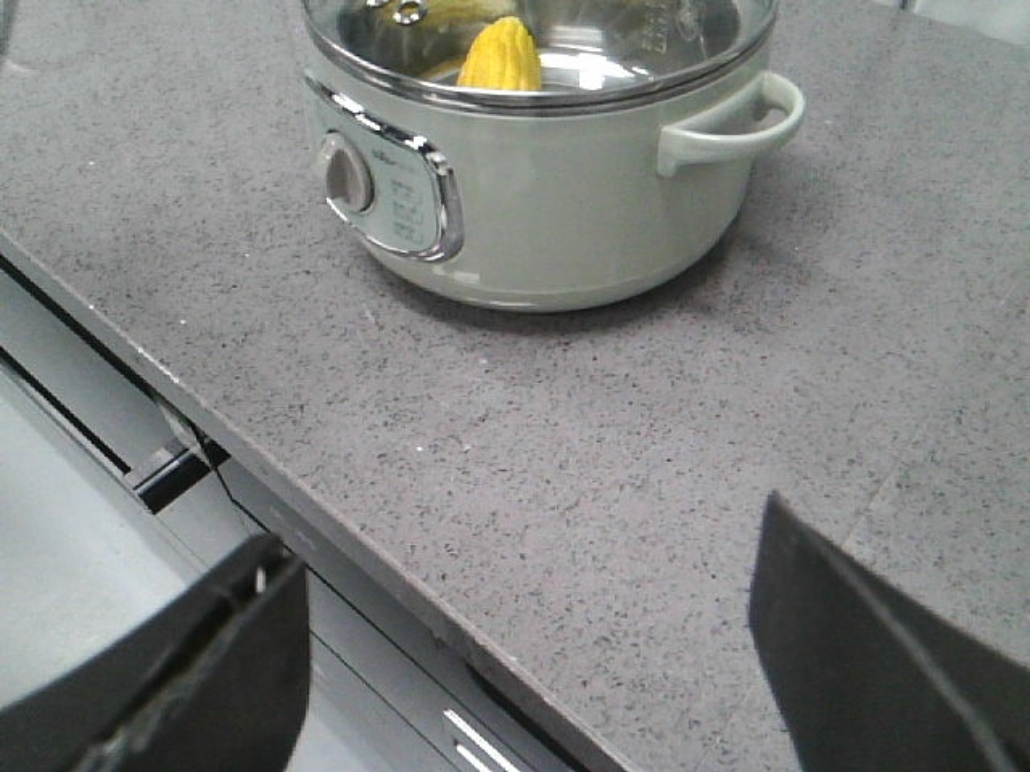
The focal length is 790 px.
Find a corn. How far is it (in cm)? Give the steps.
Location: (502, 60)
Edges: (469, 53), (536, 53)
Apparent size = 536 - 469 = 67 px
Real size: about 3.8 cm
Distance = focal length * real size / apparent size = 790 * 3.8 / 67 = 44.8 cm
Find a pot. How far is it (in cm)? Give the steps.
Location: (570, 193)
Edges: (316, 156), (760, 156)
Apparent size = 760 - 316 = 444 px
Real size: about 20.2 cm
Distance = focal length * real size / apparent size = 790 * 20.2 / 444 = 35.9 cm
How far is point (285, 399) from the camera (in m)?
0.402
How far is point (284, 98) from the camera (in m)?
0.593
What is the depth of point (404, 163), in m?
0.355
